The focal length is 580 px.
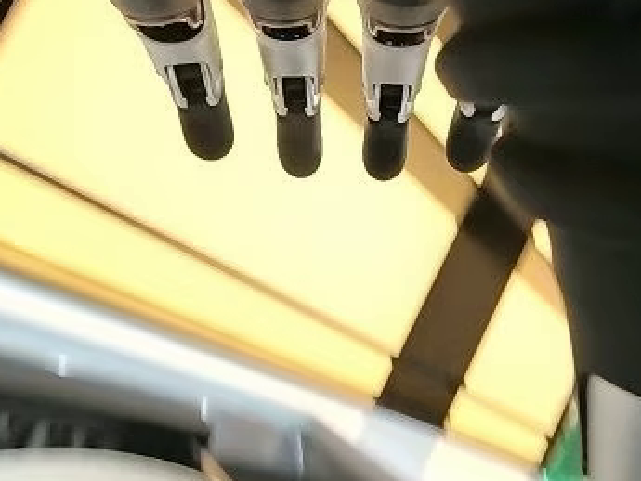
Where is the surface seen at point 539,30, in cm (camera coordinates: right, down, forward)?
(2.1, -2.0, 5.6)

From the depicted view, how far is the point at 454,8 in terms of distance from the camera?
6.3cm

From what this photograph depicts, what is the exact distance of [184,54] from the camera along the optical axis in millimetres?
135

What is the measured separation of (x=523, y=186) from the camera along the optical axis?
0.211ft

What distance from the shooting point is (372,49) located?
144 millimetres

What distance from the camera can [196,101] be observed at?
150 millimetres

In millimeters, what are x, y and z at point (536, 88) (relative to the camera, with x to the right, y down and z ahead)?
(21, -15, 58)

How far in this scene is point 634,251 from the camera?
0.190 feet

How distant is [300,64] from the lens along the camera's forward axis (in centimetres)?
13.6

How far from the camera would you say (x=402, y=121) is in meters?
0.162

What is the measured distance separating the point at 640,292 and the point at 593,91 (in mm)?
21

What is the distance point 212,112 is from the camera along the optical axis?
15.3 centimetres

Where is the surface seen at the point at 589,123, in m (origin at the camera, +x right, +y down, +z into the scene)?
(0.026, -0.011, 0.056)
